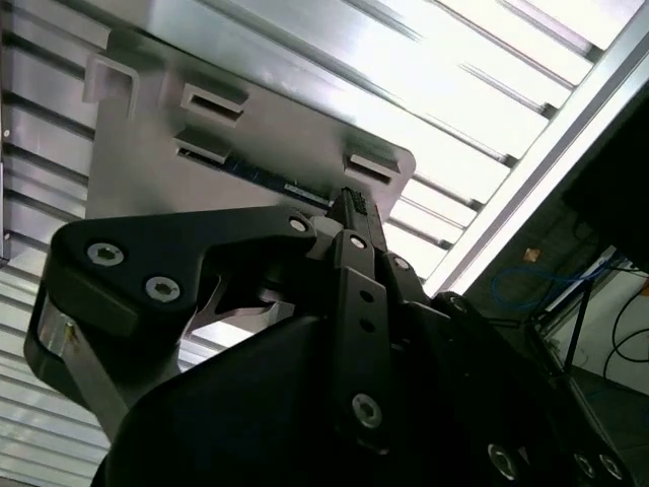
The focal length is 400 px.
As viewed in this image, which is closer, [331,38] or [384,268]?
[384,268]

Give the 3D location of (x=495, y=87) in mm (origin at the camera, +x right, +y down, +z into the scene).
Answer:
(112, -99, 259)

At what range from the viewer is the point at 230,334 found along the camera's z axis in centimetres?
38.3

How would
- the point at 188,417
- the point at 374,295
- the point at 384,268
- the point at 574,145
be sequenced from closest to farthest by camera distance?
the point at 188,417 < the point at 374,295 < the point at 384,268 < the point at 574,145

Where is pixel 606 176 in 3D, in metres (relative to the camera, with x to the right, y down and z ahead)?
(0.756, -0.171, 1.059)

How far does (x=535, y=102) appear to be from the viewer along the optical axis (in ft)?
0.867

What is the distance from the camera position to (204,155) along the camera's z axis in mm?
265

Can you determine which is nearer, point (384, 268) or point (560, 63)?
point (384, 268)

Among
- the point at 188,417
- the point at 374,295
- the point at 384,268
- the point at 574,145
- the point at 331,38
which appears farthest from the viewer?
the point at 574,145

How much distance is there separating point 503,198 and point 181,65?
0.243 m

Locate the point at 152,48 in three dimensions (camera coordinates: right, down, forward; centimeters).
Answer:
(-10.7, -12.1, 25.0)

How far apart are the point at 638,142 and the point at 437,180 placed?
1011mm

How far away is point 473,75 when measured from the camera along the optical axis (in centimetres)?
25.6

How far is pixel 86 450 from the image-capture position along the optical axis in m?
0.496

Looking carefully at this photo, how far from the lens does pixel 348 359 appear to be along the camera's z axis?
0.074m

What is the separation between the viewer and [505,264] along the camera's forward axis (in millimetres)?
1306

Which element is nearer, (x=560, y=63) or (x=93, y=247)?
(x=93, y=247)

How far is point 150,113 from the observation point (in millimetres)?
271

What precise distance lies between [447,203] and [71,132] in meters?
0.281

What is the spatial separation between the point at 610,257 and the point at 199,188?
3.548ft

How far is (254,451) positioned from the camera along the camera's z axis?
0.059 meters

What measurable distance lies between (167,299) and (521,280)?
144.8 cm

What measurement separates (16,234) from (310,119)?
0.885ft
